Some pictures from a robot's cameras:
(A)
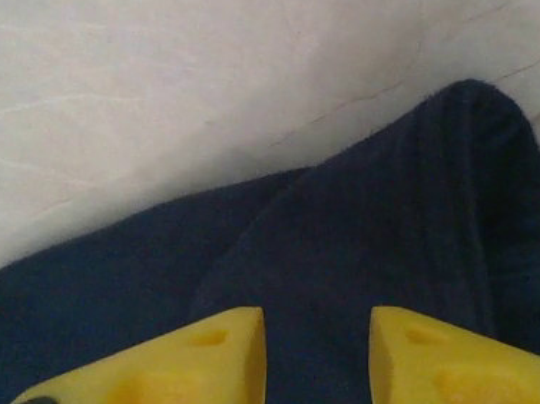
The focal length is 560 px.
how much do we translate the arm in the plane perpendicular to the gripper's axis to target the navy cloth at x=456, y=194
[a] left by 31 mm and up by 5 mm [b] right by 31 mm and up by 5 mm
[b] right by 31 mm and up by 5 mm
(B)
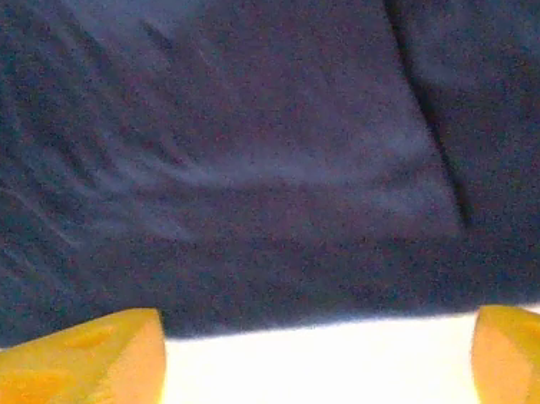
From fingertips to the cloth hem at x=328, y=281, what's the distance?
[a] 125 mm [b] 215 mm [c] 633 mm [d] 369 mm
[a] 125 mm
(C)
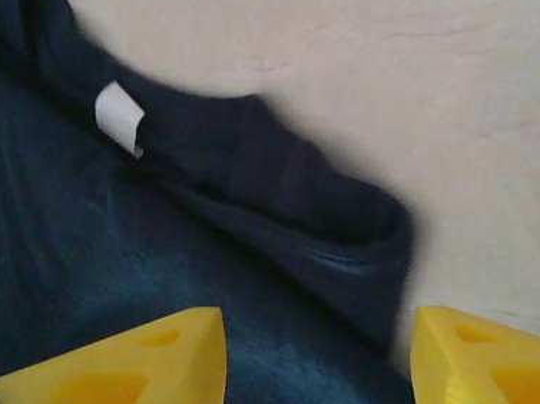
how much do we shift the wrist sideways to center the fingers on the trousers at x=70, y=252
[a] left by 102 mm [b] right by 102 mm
[a] left by 102 mm
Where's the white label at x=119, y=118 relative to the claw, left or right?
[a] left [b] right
[a] left
